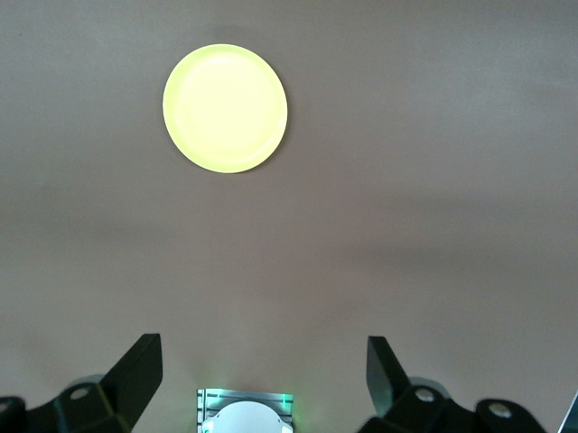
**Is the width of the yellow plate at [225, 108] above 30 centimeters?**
No

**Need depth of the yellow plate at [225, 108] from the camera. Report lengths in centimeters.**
Approx. 53.6 centimeters

